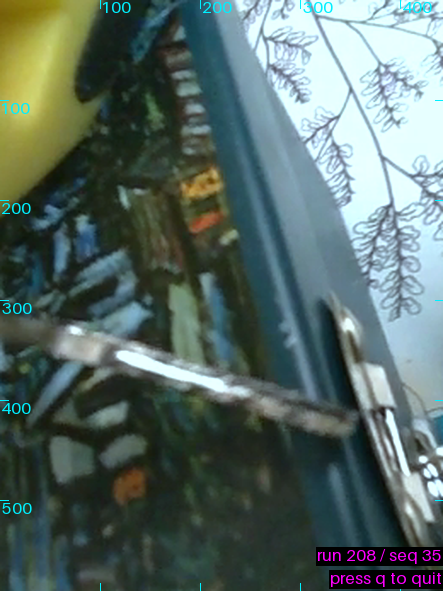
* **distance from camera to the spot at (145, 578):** 43mm
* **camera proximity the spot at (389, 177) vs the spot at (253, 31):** the spot at (389, 177)
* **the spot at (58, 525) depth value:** 47mm
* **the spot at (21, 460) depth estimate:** 50mm
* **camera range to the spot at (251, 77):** 64mm
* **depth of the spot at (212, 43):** 60mm
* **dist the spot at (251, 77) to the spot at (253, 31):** 120mm
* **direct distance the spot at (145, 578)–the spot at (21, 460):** 14mm
